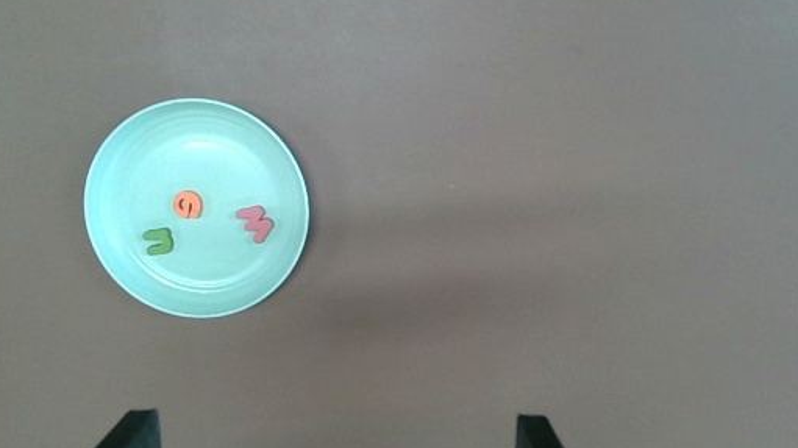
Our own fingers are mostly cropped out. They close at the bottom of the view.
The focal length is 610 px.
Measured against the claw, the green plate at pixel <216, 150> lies left.
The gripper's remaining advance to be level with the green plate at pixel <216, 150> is 0.396 metres.
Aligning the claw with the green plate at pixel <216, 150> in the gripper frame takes 0.137 metres to the left and 0.066 metres up.
